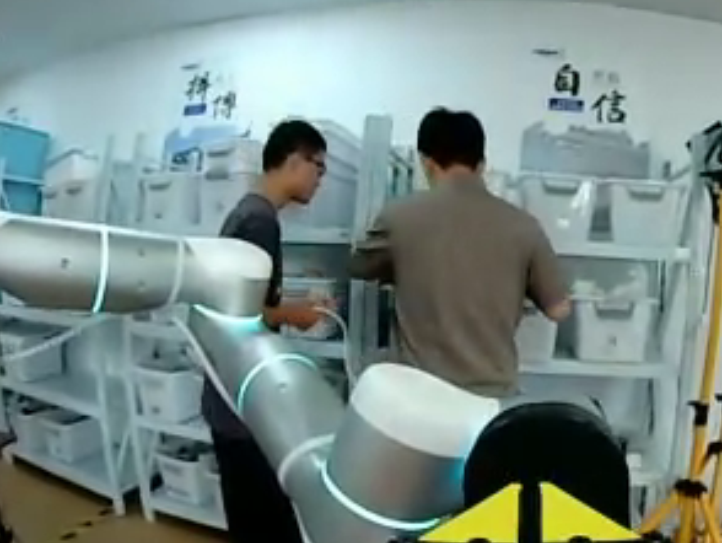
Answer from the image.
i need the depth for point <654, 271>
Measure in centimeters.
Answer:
187.2cm
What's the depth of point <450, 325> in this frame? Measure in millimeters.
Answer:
1381mm
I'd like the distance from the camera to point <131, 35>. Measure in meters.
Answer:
2.928m
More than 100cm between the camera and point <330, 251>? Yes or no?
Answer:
Yes
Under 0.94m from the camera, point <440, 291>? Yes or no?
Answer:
No
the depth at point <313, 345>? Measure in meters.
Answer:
1.955m
